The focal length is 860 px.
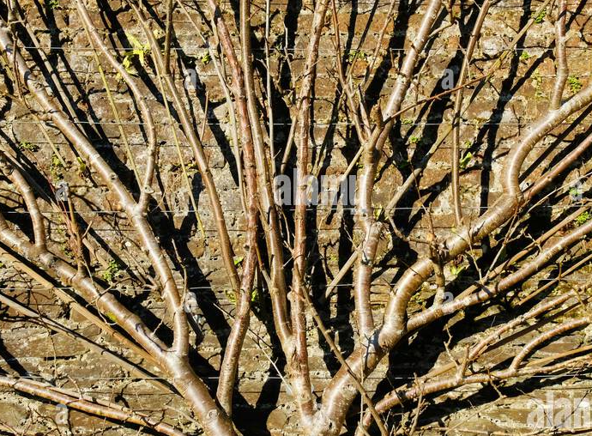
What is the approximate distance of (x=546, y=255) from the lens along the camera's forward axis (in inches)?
140

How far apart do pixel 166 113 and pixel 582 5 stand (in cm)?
193

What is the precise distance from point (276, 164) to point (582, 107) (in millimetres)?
1322

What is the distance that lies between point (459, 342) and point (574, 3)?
161 centimetres

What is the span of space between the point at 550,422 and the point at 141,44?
240 cm

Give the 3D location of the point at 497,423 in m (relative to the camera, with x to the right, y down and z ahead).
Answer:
(0.85, 0.87, 3.60)

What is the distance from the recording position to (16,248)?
3672 mm

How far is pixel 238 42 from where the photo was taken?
383 centimetres

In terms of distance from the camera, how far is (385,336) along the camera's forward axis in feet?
11.4

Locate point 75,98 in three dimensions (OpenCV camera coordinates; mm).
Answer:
(-972, -529, 3829)

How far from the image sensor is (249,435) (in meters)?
3.60

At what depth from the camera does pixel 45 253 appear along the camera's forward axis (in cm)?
361

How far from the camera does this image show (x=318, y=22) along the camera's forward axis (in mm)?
3586

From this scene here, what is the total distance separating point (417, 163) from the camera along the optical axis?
3774 mm

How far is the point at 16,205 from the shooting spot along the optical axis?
3.77 meters

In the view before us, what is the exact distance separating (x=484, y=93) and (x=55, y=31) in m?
1.93

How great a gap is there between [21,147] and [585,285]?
249 cm

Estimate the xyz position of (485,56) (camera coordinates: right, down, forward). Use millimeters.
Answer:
(849, -725, 3831)
